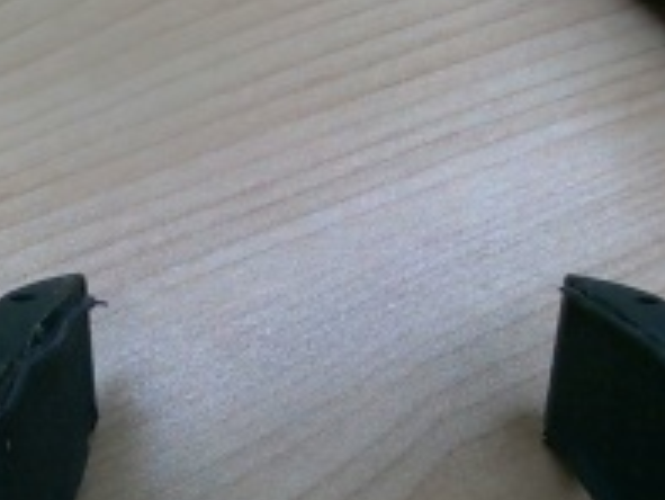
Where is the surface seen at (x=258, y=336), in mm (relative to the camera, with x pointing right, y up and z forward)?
(-12, -13, 113)

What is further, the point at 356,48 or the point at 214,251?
the point at 356,48

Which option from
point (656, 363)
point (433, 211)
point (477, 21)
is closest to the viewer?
point (656, 363)

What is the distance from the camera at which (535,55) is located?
151 millimetres

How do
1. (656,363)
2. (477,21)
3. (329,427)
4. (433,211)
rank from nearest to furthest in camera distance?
(656,363) → (329,427) → (433,211) → (477,21)

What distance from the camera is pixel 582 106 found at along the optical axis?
145 mm

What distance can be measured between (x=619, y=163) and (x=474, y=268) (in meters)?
0.037

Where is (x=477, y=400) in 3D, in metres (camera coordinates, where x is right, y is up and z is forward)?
(0.021, -0.023, 0.111)

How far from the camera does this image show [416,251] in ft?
0.408

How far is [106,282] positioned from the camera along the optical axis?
4.56 inches

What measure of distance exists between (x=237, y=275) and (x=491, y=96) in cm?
6.2

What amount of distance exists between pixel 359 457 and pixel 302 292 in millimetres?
28

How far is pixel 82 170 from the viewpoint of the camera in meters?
0.127

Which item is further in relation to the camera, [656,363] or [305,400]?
[305,400]

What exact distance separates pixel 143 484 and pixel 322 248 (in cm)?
4.8

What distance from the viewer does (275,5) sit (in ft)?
0.503

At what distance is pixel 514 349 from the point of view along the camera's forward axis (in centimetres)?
11.7

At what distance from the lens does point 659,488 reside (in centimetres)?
7.4

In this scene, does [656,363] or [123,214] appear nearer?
[656,363]

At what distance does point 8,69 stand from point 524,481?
118 millimetres

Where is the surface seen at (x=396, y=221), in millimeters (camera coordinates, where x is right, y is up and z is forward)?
(10, 5, 127)

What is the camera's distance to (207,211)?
12.5cm
